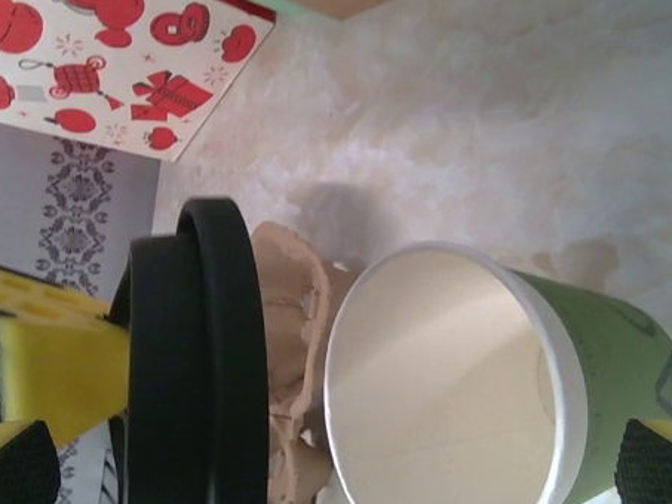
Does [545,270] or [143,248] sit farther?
[545,270]

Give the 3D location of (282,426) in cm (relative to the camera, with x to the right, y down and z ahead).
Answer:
(-3.2, 10.4, 35.3)

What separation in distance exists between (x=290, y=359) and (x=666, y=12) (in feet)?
0.920

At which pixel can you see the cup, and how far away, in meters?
(454, 417), 0.204 meters

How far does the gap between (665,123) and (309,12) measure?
0.954 feet

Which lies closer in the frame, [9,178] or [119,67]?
[119,67]

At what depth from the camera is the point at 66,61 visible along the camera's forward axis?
46.1 cm

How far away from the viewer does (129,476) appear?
9.4 cm

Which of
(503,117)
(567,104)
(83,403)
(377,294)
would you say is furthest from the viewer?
(503,117)

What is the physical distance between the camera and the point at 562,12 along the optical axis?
0.262m

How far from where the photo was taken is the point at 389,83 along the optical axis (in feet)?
1.160

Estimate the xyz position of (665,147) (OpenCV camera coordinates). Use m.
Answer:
(0.127, -0.040, 0.222)

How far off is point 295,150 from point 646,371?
1.006ft

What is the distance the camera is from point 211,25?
0.459 m

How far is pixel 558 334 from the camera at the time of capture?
5.62 inches

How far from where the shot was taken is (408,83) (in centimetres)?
34.0

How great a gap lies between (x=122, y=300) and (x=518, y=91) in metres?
0.213

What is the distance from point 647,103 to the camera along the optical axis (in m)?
0.228
